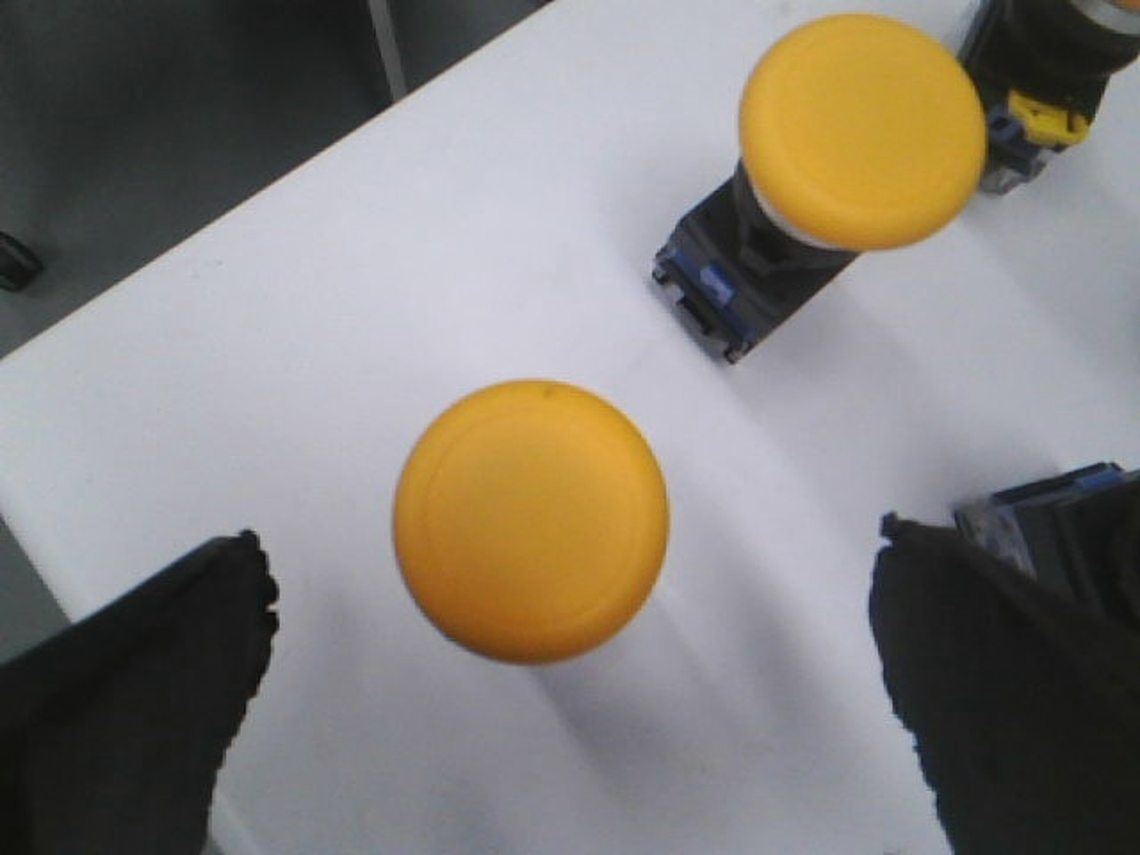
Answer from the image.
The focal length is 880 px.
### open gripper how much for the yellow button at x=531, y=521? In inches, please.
Approx. 1.5 in

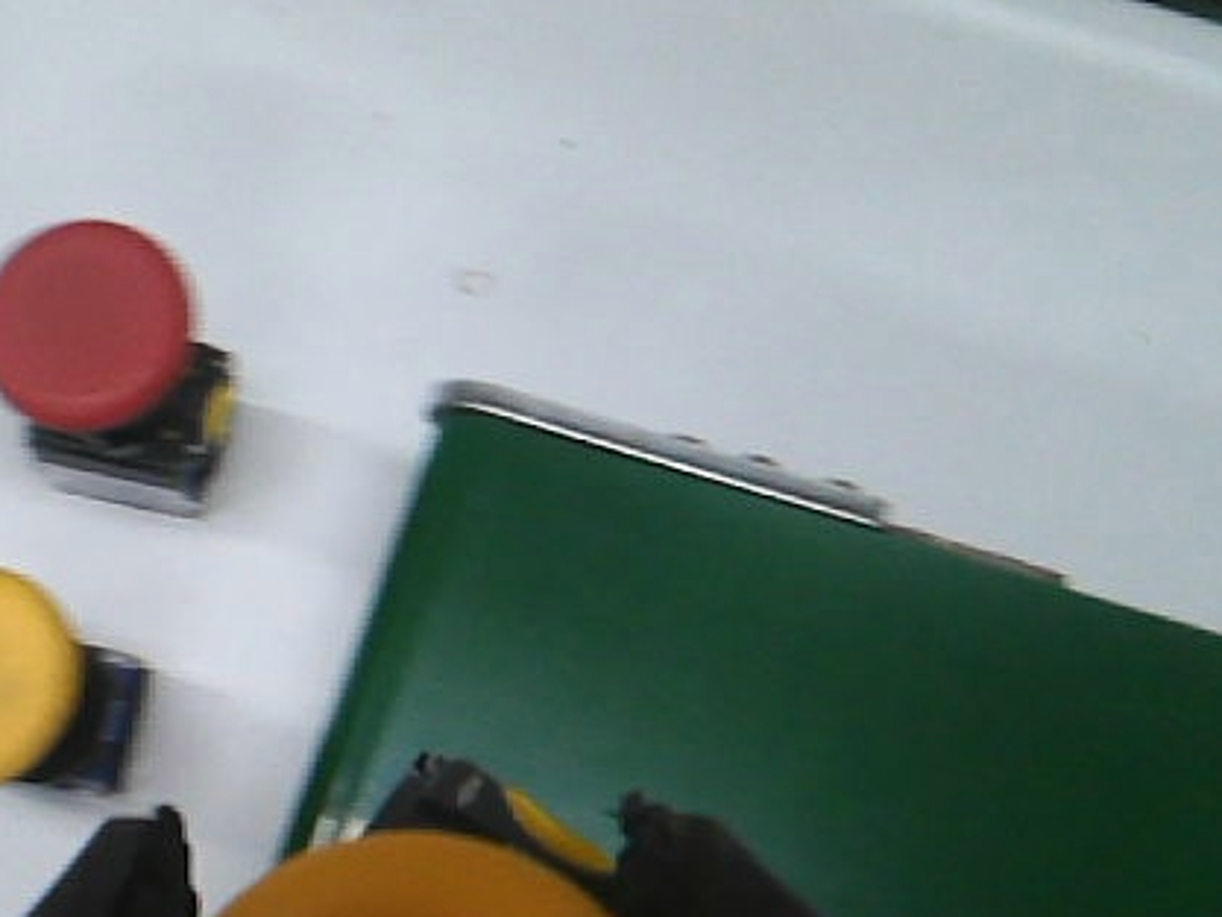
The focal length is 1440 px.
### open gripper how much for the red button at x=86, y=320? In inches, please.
Approx. 1.4 in

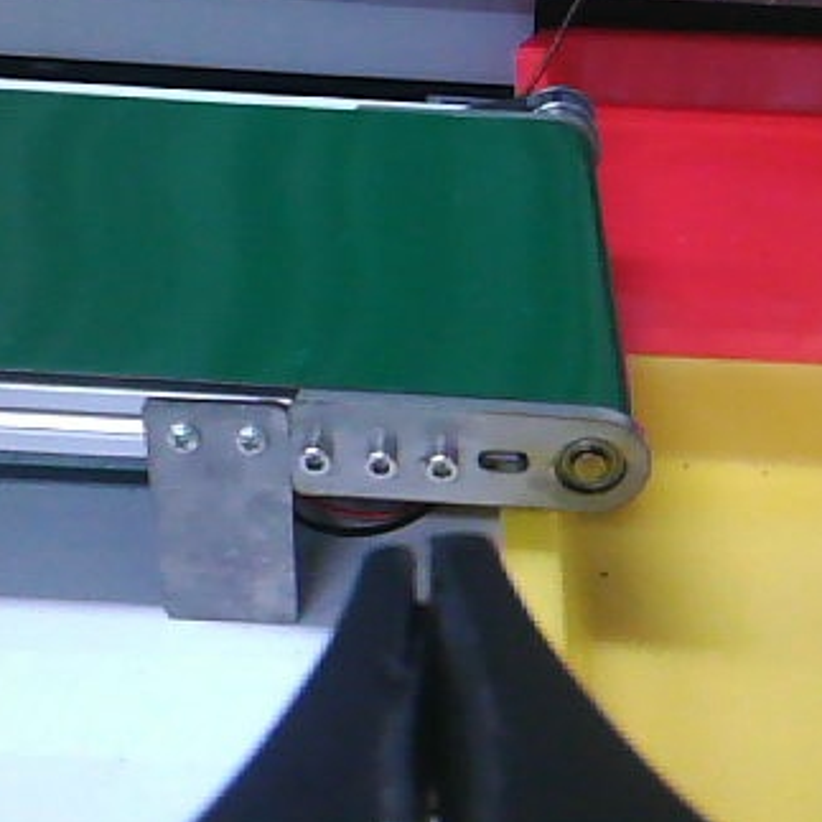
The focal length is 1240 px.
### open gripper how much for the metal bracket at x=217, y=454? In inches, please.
Approx. 1.3 in

